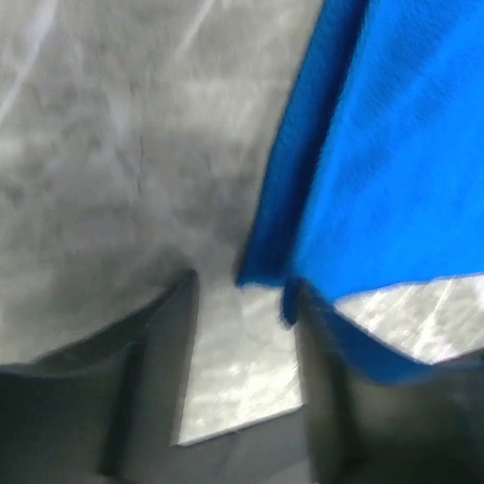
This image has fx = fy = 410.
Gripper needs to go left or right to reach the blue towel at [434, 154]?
That's right.
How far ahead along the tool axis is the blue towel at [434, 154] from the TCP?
5.8 centimeters.
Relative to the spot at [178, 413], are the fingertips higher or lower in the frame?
The fingertips are higher in the frame.
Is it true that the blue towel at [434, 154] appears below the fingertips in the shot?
No.
